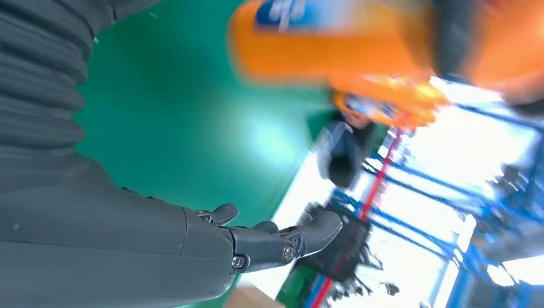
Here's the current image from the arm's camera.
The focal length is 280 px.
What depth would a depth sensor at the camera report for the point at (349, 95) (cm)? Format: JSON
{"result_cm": 75.9}
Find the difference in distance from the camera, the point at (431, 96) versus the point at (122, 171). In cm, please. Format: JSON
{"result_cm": 28.6}
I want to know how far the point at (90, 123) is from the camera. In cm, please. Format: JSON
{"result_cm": 26.2}
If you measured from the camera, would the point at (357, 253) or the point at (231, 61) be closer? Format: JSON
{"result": "point at (231, 61)"}
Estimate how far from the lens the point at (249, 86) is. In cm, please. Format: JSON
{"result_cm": 45.0}
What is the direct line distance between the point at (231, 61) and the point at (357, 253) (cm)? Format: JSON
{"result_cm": 168.1}
